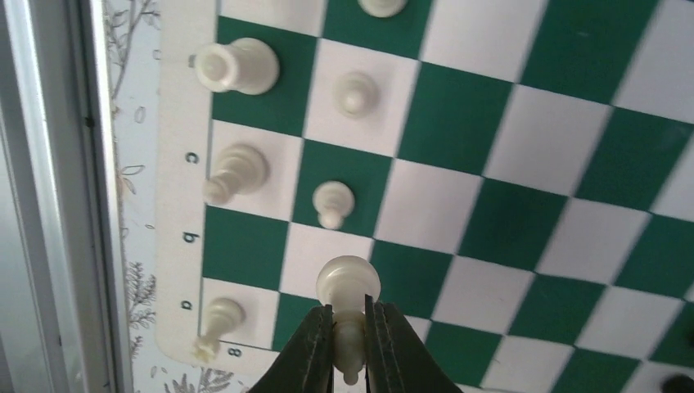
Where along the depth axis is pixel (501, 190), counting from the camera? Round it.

14 centimetres

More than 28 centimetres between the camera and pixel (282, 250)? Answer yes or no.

no

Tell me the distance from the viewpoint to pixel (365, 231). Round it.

15 centimetres

